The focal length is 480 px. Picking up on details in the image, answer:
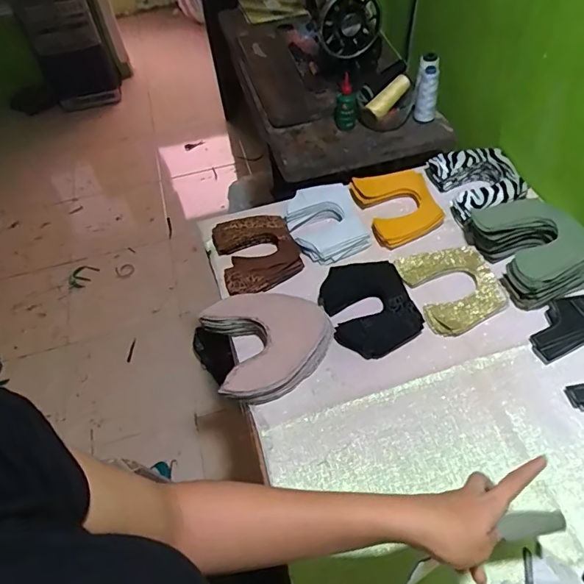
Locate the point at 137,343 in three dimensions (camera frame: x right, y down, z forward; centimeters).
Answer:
(-53.5, 18.0, 165.7)

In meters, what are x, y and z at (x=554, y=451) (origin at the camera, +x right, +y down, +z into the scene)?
(0.326, 0.199, 0.594)

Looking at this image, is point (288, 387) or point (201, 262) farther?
point (201, 262)

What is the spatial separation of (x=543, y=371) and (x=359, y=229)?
365 millimetres

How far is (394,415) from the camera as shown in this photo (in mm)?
644

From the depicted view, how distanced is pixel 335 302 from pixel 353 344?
0.276 feet

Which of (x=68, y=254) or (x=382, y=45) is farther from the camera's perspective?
(x=68, y=254)

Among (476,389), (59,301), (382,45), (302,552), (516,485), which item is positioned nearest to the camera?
(302,552)

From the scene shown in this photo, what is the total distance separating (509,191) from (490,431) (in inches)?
17.08

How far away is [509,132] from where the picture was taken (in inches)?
36.66

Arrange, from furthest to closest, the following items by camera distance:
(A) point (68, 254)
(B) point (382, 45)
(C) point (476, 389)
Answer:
1. (A) point (68, 254)
2. (B) point (382, 45)
3. (C) point (476, 389)

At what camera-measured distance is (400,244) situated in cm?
83.8

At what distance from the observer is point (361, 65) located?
1118 mm

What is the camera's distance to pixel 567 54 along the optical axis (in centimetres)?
74.2

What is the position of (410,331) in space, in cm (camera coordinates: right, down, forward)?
(17.4, 5.8, 70.3)

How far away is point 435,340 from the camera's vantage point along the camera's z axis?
2.319 feet

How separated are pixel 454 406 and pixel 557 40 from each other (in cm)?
60.9

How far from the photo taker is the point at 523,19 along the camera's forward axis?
0.861 m

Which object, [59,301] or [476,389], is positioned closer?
[476,389]

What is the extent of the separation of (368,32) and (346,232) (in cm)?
53.8

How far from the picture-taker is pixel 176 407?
1.562 metres

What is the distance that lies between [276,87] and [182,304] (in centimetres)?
91.7

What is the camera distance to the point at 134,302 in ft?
6.038
